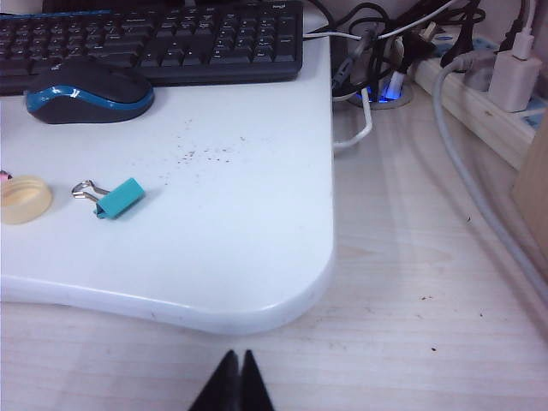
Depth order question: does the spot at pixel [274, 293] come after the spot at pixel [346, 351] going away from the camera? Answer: No
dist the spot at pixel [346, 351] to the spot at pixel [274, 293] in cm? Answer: 6.8 centimetres
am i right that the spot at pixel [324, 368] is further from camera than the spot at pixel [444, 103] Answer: No
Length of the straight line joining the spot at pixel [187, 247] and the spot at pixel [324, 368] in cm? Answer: 9.8 centimetres
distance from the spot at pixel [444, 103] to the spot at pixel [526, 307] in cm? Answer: 23.5 centimetres
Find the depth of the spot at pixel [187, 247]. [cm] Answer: 20.4 centimetres
